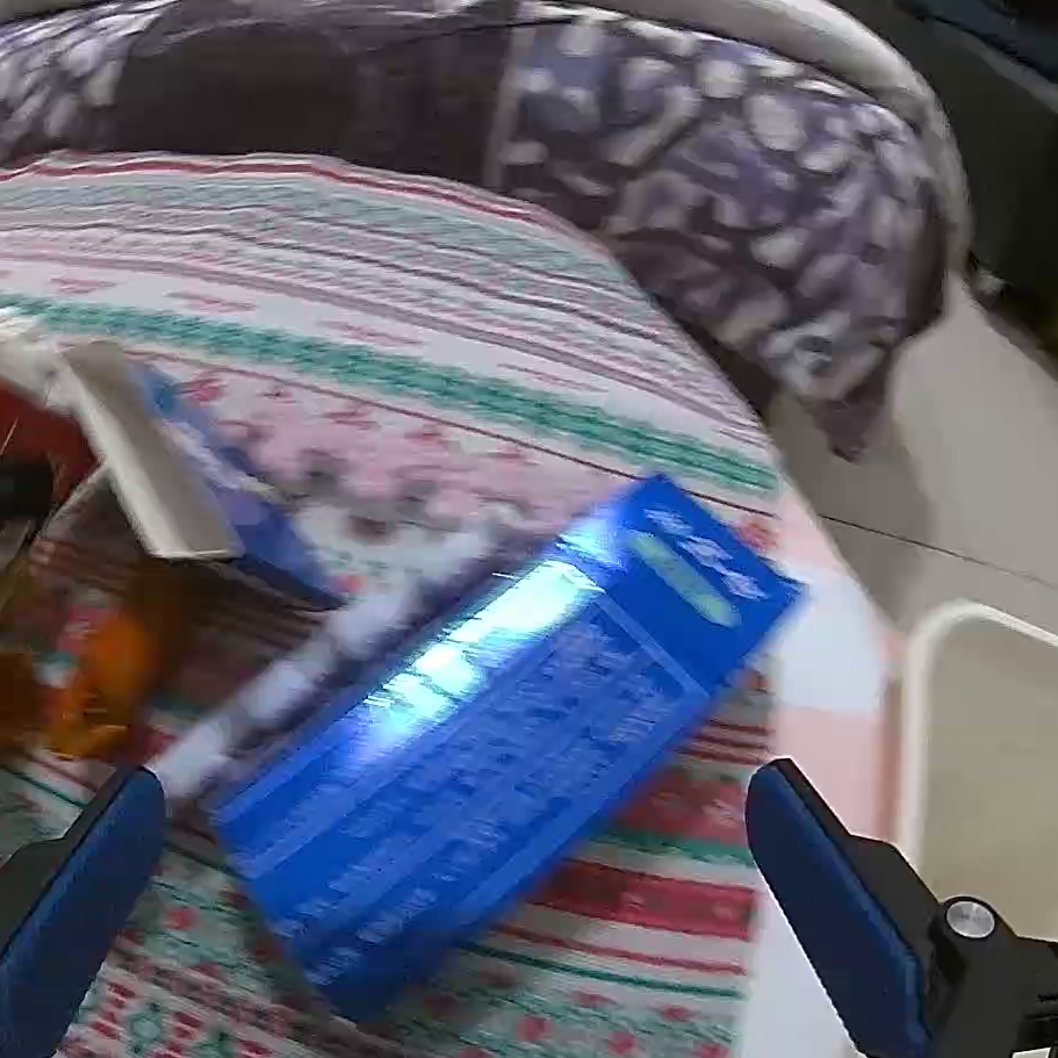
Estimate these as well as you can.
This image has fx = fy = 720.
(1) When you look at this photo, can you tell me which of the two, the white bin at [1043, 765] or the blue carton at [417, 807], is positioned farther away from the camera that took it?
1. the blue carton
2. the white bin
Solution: 2.
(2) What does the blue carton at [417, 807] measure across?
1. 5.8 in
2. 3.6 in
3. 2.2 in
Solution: 3.
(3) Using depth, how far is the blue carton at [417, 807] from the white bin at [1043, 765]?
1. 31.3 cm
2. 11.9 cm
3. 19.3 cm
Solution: 1.
